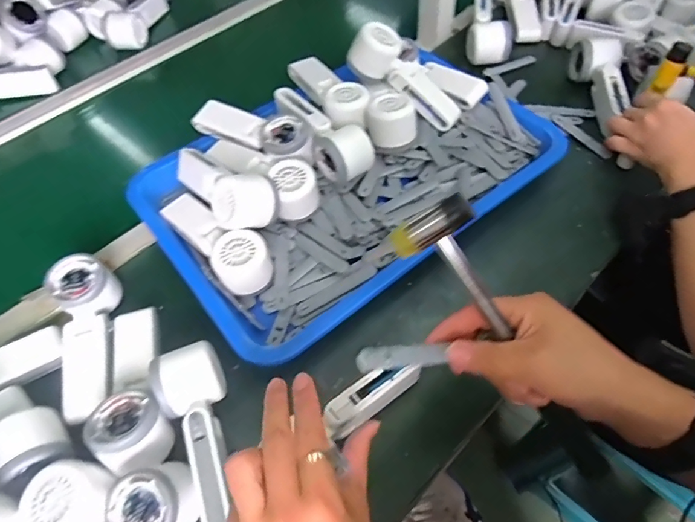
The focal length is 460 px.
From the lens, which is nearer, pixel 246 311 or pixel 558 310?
pixel 558 310

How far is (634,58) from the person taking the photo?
2.243ft

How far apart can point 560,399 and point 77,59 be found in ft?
3.205

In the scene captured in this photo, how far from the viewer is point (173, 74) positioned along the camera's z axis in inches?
64.96

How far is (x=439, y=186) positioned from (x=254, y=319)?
0.268m

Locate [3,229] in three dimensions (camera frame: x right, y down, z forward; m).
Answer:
(-0.613, -0.055, 0.828)

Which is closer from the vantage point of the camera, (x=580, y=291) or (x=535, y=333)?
(x=535, y=333)

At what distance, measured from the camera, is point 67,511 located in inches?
13.78

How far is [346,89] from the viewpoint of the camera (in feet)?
1.885

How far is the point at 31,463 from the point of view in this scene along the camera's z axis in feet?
1.236

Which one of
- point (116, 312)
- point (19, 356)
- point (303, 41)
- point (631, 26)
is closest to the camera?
point (19, 356)

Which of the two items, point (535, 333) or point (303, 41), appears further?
point (303, 41)

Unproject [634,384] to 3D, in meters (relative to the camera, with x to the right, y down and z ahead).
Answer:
(0.195, 0.084, 0.315)

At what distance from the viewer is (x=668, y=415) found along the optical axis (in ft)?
1.006

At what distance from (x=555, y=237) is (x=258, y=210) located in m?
0.338

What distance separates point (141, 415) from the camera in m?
0.390

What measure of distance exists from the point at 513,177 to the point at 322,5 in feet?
4.112

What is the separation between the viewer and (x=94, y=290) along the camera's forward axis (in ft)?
1.571

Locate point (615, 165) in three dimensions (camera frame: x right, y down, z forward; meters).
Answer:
(0.341, -0.121, 0.592)

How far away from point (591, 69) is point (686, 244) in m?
0.316

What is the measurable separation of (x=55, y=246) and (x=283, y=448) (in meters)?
0.810

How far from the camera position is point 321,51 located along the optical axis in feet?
5.426

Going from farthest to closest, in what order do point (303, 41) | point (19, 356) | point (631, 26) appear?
point (303, 41) > point (631, 26) > point (19, 356)
